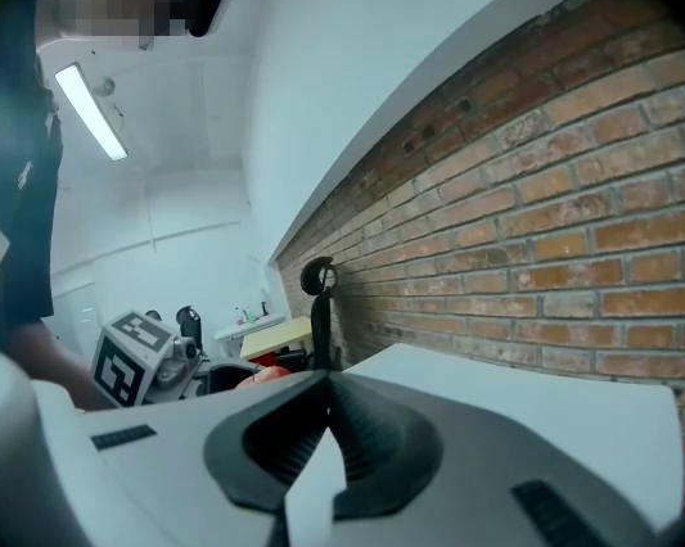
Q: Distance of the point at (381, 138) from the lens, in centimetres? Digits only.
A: 48.3
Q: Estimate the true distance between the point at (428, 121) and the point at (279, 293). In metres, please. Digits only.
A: 2.237
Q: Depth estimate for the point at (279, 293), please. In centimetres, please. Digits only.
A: 230.2
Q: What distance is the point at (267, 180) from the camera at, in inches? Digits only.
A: 49.7
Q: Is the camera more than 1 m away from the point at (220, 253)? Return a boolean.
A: true
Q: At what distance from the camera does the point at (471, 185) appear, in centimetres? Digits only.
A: 36.3
